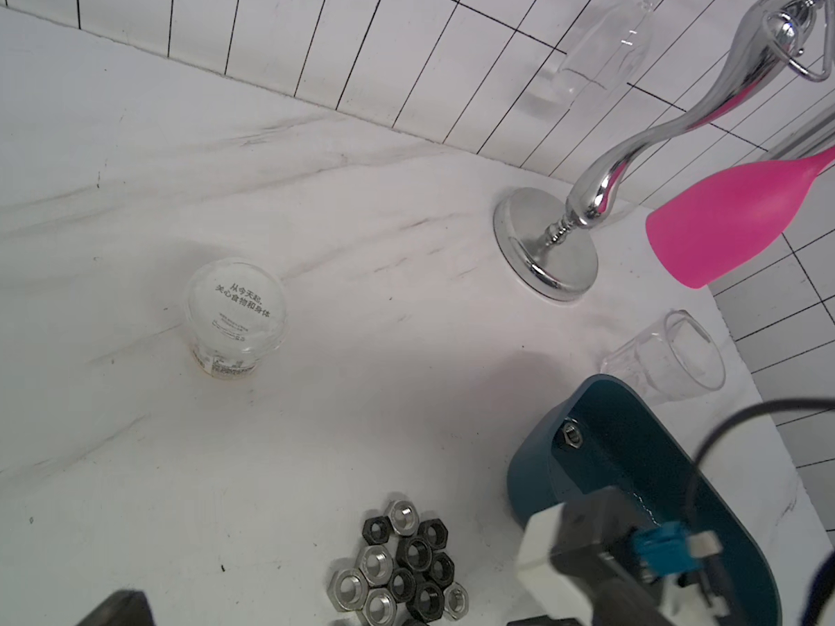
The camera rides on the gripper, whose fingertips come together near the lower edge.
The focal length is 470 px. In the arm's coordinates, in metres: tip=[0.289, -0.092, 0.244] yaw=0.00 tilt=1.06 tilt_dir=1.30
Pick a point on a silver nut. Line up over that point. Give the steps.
Silver nut: at (347, 588)
Spot straight below the gripper: (187, 624)
Error right in the picture ~ 0.100 m
Error up in the picture ~ 0.021 m
Picture right, in the arm's axes = (cos(yaw), sin(yaw)) = (cos(0.00), sin(0.00)) = (1.000, 0.000)
Picture up, in the arm's axes = (-sin(yaw), cos(yaw)) = (0.000, 1.000)
Move = error right * picture right + error up * picture up = 0.100 * (1.000, 0.000) + 0.021 * (0.000, 1.000) = (0.100, 0.021) m
Target = tip + move = (0.289, -0.092) + (0.100, 0.021) = (0.389, -0.071) m
Length of the move = sqrt(0.100**2 + 0.021**2) = 0.102 m
Lined up before moving (within 0.02 m)? 0.102 >= 0.02, so no
